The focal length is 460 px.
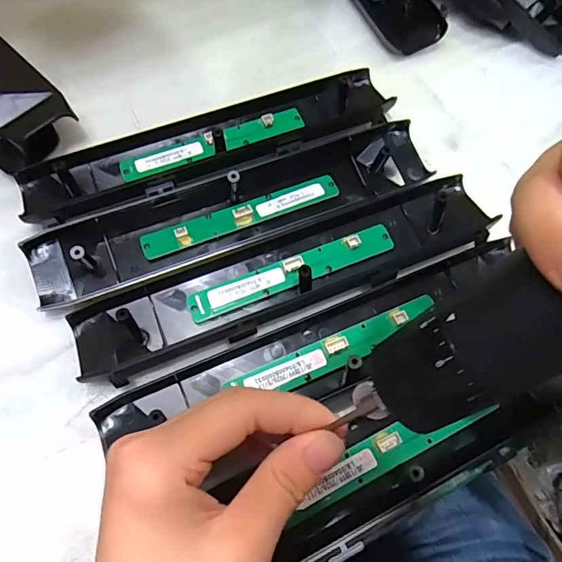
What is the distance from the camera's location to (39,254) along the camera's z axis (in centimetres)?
29.4

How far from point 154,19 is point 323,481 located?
0.410 metres

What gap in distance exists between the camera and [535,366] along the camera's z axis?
0.393 feet

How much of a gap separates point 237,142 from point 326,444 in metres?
0.239

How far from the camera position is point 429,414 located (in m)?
0.144

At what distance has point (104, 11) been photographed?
1.390ft

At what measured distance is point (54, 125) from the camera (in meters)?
0.335

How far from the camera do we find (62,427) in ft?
0.853

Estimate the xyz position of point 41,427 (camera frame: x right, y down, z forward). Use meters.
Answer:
(-0.135, 0.083, 0.260)

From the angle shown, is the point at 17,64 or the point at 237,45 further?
the point at 237,45

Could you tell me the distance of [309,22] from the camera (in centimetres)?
41.4

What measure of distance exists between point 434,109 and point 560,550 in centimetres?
73.9

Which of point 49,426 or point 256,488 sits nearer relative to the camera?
point 256,488

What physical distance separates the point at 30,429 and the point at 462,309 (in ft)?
0.797

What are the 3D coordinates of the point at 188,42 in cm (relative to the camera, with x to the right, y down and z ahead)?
(-8.2, -21.0, 40.7)

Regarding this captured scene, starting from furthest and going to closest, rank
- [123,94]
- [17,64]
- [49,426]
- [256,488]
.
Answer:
1. [123,94]
2. [17,64]
3. [49,426]
4. [256,488]

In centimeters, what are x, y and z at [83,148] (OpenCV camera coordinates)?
(-14.5, -9.7, 34.0)

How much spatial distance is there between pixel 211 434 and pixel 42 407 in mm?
153

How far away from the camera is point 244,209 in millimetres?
309

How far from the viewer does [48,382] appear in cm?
27.2

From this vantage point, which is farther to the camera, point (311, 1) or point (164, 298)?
point (311, 1)

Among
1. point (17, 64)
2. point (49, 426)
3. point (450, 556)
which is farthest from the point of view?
point (450, 556)

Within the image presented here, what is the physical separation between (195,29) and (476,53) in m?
0.248
